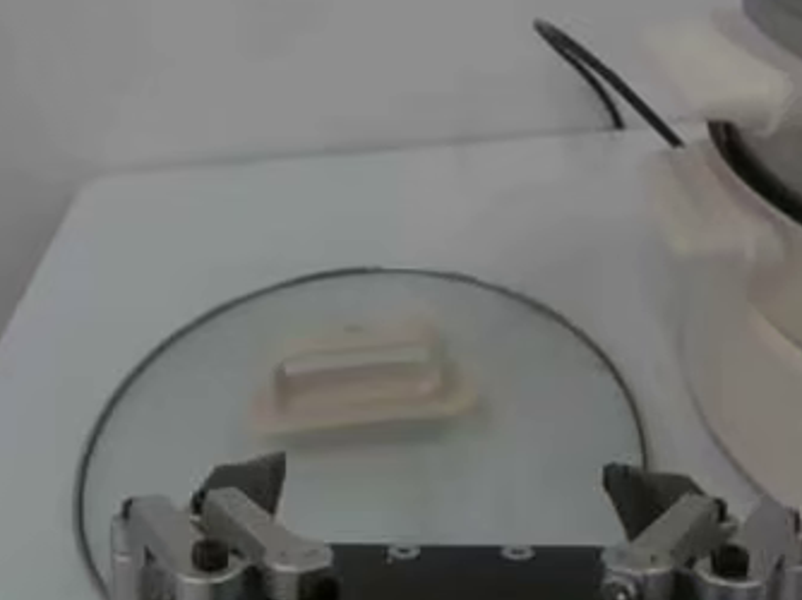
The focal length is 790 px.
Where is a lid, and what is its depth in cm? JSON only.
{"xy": [440, 404], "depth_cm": 36.5}
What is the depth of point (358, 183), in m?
0.597
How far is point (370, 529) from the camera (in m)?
0.349
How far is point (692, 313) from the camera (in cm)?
39.1
